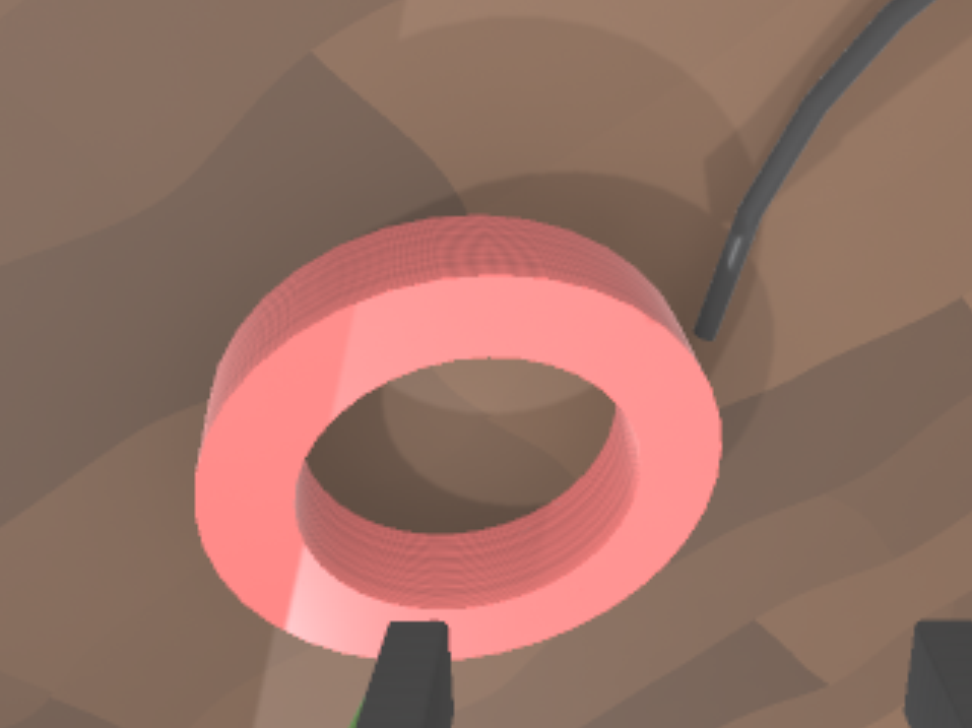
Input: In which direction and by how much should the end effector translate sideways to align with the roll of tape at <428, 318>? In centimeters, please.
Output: Left 4.5 centimeters
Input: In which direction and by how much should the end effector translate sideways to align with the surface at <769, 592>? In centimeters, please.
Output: Right 4.0 centimeters
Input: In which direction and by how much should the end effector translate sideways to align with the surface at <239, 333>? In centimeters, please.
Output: Left 8.8 centimeters
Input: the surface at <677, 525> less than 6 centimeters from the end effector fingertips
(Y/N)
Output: N
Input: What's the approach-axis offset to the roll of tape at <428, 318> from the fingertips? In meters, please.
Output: ~0.055 meters
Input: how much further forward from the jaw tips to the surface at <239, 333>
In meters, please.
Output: ~0.070 meters
